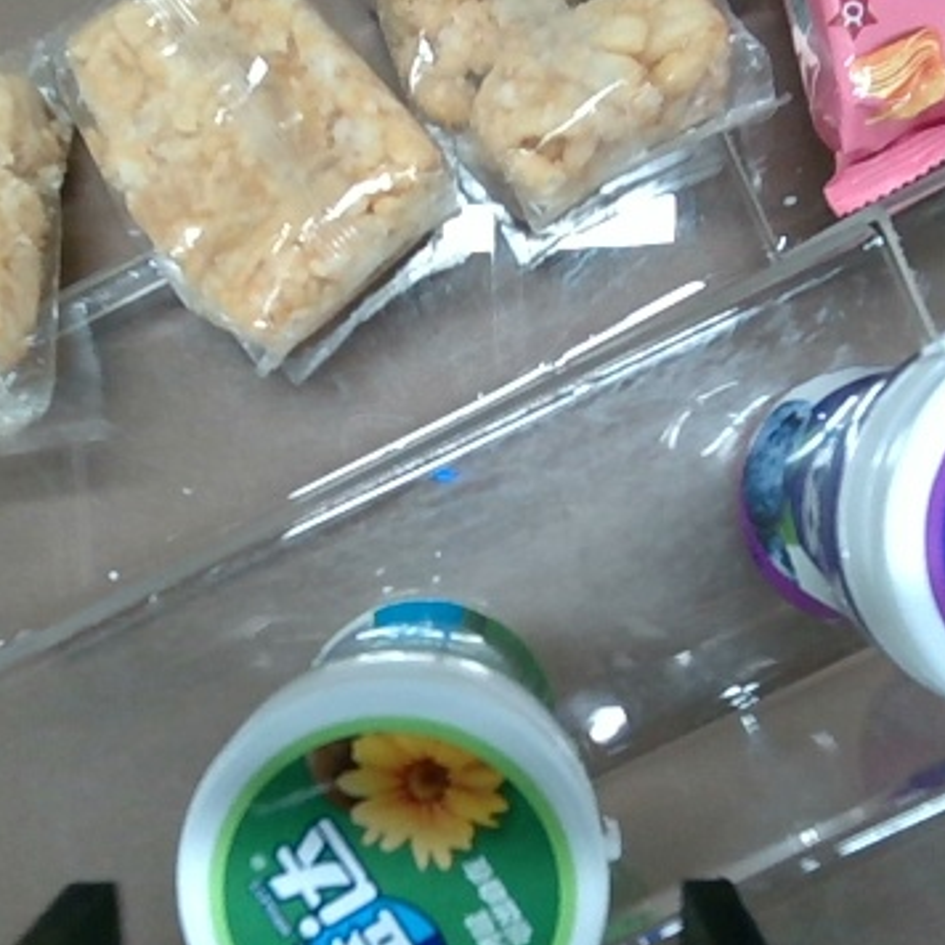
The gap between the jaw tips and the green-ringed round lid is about 3.3 centimeters.
